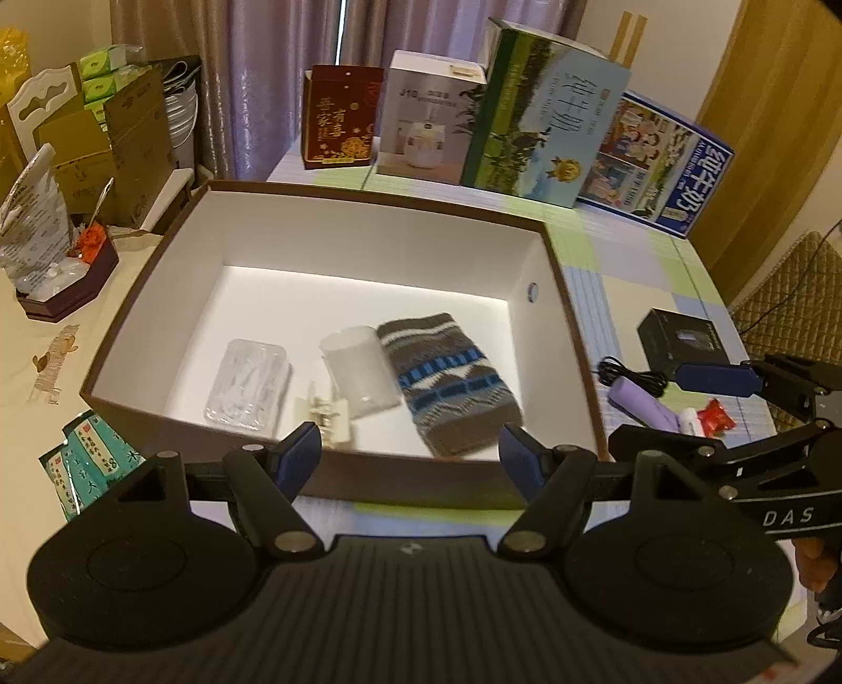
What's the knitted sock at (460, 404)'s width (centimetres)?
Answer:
About 8.6 centimetres
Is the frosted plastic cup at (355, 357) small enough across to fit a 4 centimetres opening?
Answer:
No
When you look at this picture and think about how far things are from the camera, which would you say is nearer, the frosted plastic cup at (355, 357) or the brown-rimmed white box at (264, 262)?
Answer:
The frosted plastic cup
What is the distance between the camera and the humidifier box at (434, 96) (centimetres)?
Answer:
About 47.3 centimetres
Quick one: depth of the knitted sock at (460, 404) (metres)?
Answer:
About 0.329 metres
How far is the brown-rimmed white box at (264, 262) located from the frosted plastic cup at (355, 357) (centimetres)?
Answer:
About 16.3 centimetres
